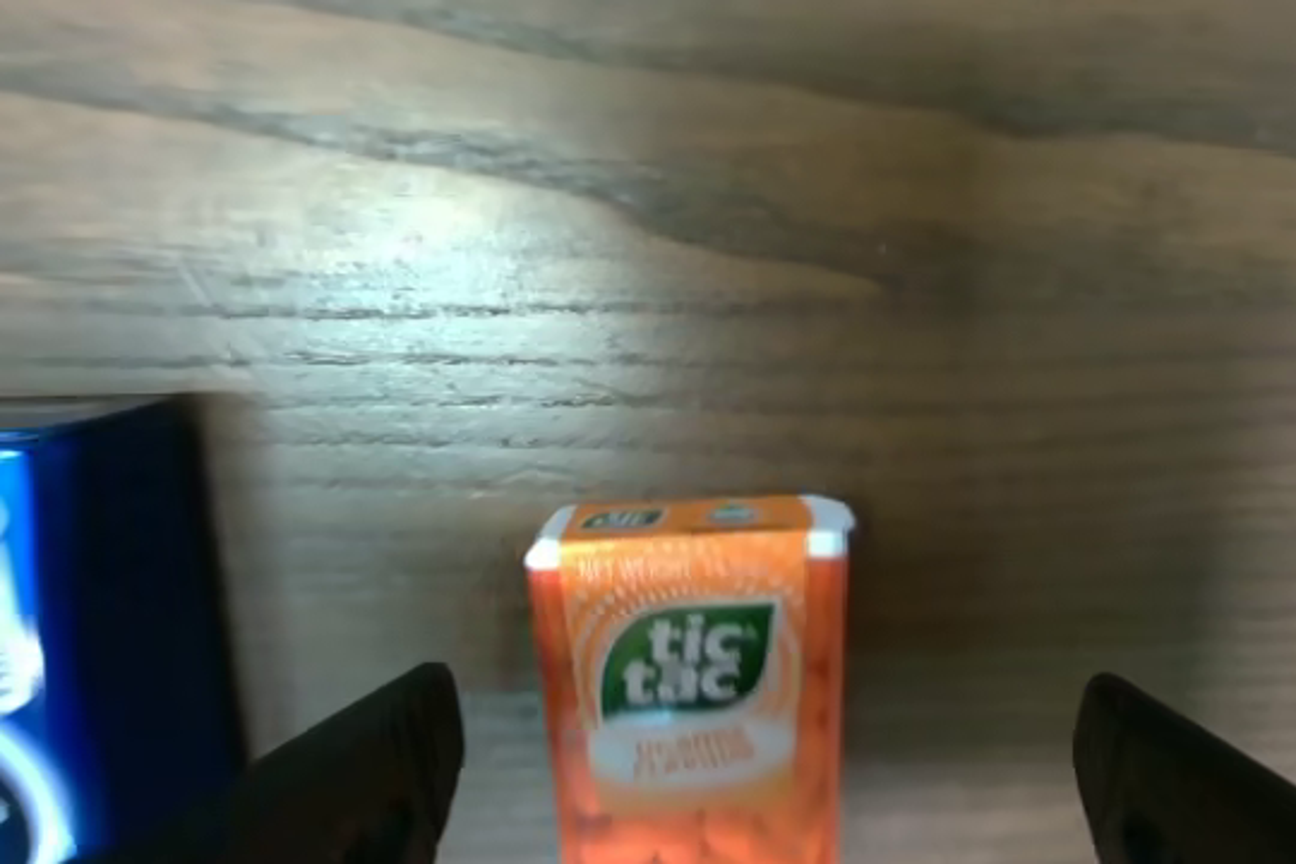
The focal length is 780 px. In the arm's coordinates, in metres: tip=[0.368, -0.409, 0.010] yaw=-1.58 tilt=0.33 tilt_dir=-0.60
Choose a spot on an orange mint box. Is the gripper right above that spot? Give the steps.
Orange mint box: at (692, 699)
Where the gripper would land: (753, 721)
Error right in the image ≈ -0.007 m
Error up in the image ≈ 0.006 m
Image right, in the arm's axes = (cos(yaw), sin(yaw)) = (cos(-1.58), sin(-1.58)) = (-0.009, -1.000)
Image up, in the arm's axes = (-sin(yaw), cos(yaw)) = (1.000, -0.009)
Move = error right × image right + error up × image up = -0.007 × (-0.009, -1.000) + 0.006 × (1.000, -0.009) = (0.006, 0.007) m
New position = tip + move = (0.368, -0.409) + (0.006, 0.007) = (0.374, -0.402) m
Distance to move = √(0.006² + 0.007²) = 0.009 m
Lined up (within 0.02 m)? 0.009 < 0.02, so yes
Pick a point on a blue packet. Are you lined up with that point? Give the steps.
Blue packet: at (97, 634)
Where the gripper would land: (753, 721)
Error right in the image ≈ -0.077 m
Error up in the image ≈ 0.013 m
Image right, in the arm's axes = (cos(yaw), sin(yaw)) = (cos(-1.58), sin(-1.58)) = (-0.009, -1.000)
Image up, in the arm's axes = (-sin(yaw), cos(yaw)) = (1.000, -0.009)
Move = error right × image right + error up × image up = -0.077 × (-0.009, -1.000) + 0.013 × (1.000, -0.009) = (0.014, 0.077) m
New position = tip + move = (0.368, -0.409) + (0.014, 0.077) = (0.382, -0.332) m
Distance to move = √(0.014² + 0.077²) = 0.078 m
Lined up (within 0.02 m)? 0.078 ≥ 0.02, so no
